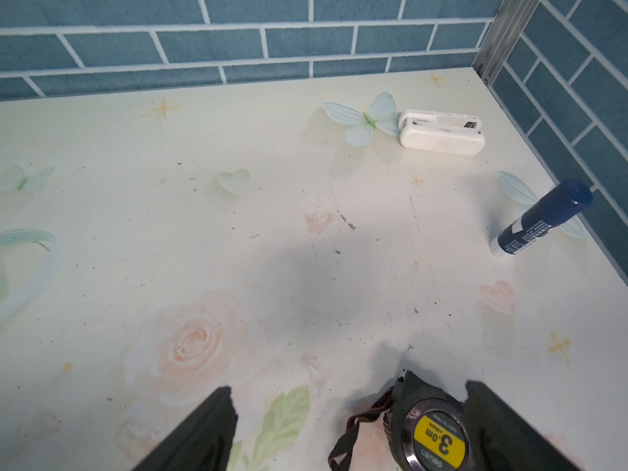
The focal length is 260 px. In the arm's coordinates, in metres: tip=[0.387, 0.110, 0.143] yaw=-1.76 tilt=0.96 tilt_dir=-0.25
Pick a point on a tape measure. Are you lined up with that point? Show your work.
Tape measure: at (424, 419)
Spot straight below the gripper: (329, 396)
Error right in the image ≈ 0.062 m
Error up in the image ≈ -0.012 m
Image right, in the arm's axes = (cos(yaw), sin(yaw)) = (cos(-1.76), sin(-1.76)) = (-0.188, -0.982)
Image up, in the arm's axes = (-sin(yaw), cos(yaw)) = (0.982, -0.188)
Move = error right · image right + error up · image up = 0.062 · (-0.188, -0.982) + (-0.012) · (0.982, -0.188) = (-0.023, -0.059) m
New position = tip + move = (0.387, 0.110) + (-0.023, -0.059) = (0.364, 0.051) m
Distance to move = √((-0.023)² + (-0.059)²) = 0.063 m
Lined up (within 0.02 m)? 0.063 ≥ 0.02, so no
